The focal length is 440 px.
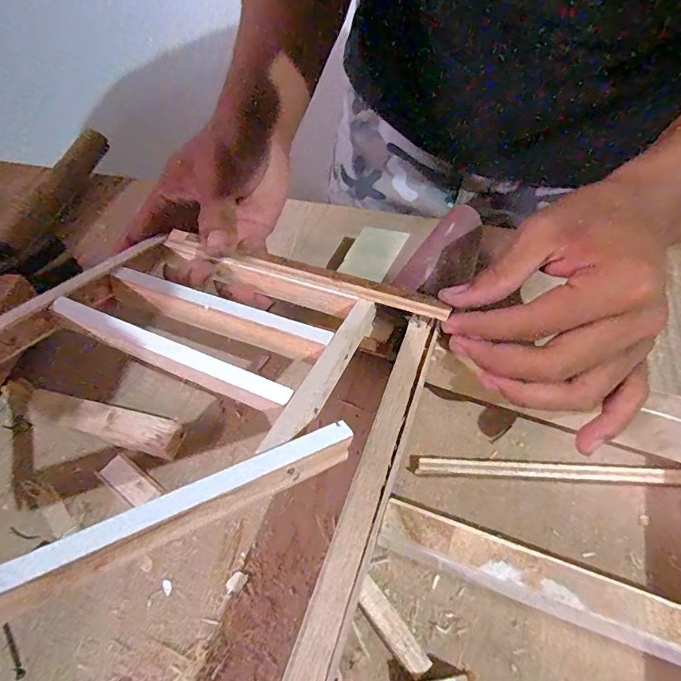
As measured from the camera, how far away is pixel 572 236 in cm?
22.1

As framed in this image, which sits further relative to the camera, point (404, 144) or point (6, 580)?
point (404, 144)

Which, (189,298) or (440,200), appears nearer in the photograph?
(189,298)

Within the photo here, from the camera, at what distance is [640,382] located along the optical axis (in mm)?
225

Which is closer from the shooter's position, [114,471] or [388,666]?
[388,666]

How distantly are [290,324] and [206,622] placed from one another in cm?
15.9

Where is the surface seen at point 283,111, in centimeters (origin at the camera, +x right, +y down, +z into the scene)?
(-4.2, -16.9, 32.1)

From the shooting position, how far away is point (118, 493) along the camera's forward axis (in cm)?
25.7

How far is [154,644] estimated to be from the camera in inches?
8.60

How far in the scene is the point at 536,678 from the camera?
21.1cm

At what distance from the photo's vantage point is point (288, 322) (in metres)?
0.233

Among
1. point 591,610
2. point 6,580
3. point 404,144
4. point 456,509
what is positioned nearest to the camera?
point 6,580

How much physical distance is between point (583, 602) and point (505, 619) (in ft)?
0.171

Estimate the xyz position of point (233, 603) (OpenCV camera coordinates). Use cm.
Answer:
(-5.6, 13.7, 22.8)

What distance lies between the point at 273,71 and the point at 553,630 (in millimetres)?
385

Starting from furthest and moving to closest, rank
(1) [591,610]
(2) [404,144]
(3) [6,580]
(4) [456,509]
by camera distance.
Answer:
1. (2) [404,144]
2. (4) [456,509]
3. (1) [591,610]
4. (3) [6,580]

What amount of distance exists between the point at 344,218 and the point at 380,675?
1.124 ft

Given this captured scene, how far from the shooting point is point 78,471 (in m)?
0.270

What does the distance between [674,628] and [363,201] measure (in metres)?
0.443

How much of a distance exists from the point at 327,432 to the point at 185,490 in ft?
0.188

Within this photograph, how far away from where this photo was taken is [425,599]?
0.753 feet

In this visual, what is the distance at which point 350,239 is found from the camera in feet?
1.282

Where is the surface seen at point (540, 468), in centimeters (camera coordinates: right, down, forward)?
(12.1, 7.7, 26.3)
